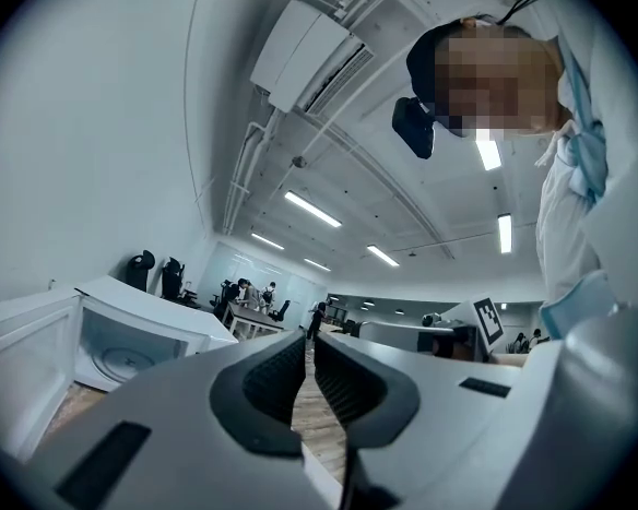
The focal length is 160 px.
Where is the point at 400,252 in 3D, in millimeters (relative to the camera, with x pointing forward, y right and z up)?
(4557, 2369, 63)

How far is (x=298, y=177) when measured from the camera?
3.229 metres

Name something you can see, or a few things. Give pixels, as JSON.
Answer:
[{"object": "plate", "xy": [125, 360]}]

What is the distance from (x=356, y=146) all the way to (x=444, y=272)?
161.64 inches

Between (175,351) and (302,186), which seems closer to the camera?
(175,351)

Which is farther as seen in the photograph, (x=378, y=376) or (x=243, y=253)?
(x=243, y=253)

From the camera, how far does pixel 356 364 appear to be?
7.0 centimetres

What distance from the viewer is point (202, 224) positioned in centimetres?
322.5

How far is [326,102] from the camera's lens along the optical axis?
4.254 ft

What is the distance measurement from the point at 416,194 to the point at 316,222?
270.8 centimetres

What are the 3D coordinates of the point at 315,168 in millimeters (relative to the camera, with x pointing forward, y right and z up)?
(2918, -62, 1641)

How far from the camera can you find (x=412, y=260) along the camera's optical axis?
15.501 ft

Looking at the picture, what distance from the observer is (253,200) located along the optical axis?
4.444m

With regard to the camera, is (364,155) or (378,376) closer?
(378,376)

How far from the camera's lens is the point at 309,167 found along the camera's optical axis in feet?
9.577

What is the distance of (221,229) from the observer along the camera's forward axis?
14.932 ft

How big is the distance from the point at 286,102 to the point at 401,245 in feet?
13.710

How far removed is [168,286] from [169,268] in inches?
10.86
